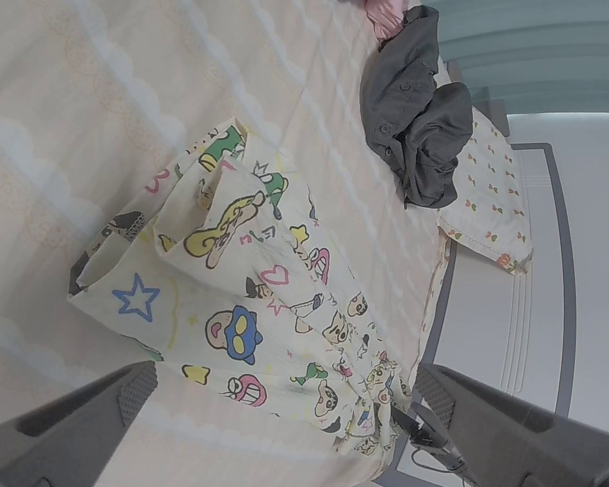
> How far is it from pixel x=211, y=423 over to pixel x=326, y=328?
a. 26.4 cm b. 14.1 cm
b. 14.1 cm
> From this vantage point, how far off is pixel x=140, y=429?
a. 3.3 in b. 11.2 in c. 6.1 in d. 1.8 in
c. 6.1 in
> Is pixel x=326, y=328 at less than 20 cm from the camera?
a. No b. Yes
a. No
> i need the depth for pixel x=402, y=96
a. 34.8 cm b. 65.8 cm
a. 34.8 cm
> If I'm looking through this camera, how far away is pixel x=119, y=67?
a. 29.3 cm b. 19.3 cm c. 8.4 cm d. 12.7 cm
d. 12.7 cm
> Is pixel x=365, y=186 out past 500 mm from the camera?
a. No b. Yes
a. No
